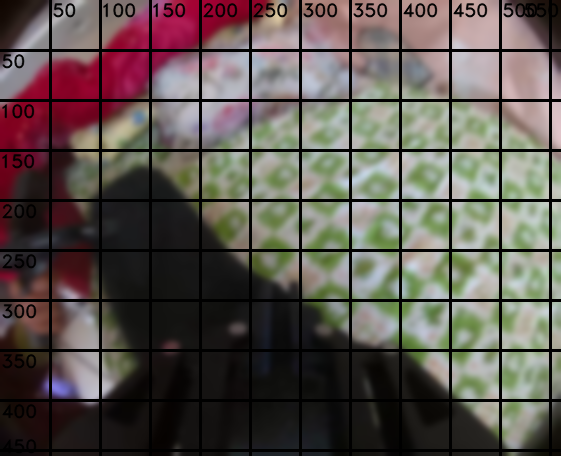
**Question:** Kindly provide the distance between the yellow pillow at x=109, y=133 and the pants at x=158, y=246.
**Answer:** ~35.2 cm

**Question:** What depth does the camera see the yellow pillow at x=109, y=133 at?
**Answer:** ~31.5 cm

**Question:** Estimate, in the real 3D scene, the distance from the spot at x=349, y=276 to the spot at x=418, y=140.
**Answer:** ~22.3 cm

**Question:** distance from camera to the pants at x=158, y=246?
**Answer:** ~18.2 cm

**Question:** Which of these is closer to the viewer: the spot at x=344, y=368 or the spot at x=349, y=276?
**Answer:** The spot at x=344, y=368

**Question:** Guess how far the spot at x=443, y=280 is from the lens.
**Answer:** ~15.5 cm

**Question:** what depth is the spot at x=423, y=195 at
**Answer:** ~20.6 cm

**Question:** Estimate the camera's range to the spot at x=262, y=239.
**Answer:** ~24.5 cm

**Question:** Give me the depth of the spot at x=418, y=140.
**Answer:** ~24.0 cm

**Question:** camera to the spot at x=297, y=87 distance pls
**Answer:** ~36.2 cm

